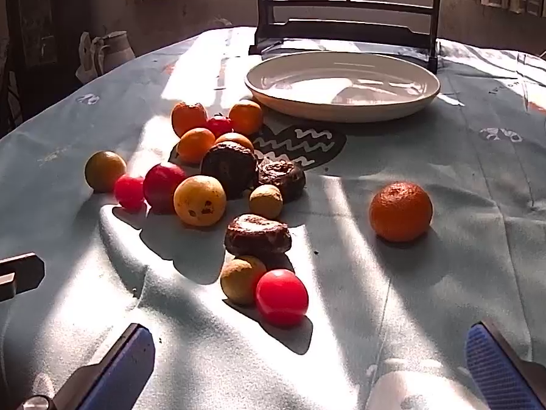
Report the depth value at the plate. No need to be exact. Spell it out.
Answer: fifty-one centimetres
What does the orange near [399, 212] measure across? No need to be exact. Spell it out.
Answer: four centimetres
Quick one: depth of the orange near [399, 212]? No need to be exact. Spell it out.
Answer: twenty-five centimetres
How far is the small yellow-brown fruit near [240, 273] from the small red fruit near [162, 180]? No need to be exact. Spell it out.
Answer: twelve centimetres
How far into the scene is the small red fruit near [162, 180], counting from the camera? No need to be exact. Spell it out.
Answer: twenty-eight centimetres
